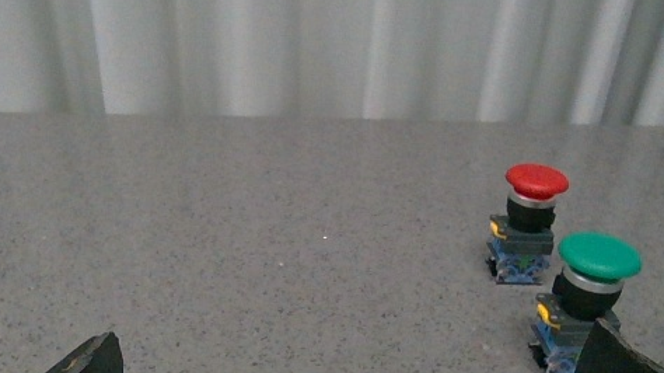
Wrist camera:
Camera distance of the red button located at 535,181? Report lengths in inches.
13.8 inches
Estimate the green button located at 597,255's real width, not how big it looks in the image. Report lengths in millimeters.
36 millimeters
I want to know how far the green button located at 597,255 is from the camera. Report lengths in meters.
0.278 meters
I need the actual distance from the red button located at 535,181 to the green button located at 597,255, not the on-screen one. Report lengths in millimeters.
84 millimeters
